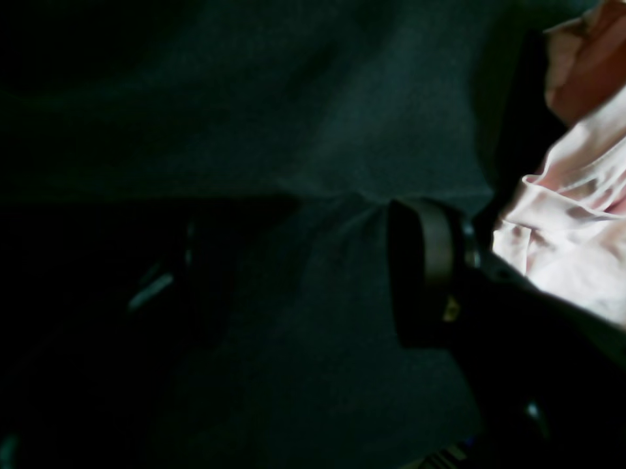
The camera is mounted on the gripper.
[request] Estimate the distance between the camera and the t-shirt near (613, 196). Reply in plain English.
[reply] The t-shirt near (613, 196) sits about 172mm away.
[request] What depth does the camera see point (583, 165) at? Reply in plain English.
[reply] Its depth is about 174mm.
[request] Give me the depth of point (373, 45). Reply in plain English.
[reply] Close to 144mm.
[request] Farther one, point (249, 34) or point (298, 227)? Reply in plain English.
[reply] Point (298, 227), by depth.
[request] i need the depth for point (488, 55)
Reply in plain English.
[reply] It's 165mm away.
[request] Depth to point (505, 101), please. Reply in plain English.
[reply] It's about 174mm away.
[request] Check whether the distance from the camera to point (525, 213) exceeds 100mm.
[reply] yes
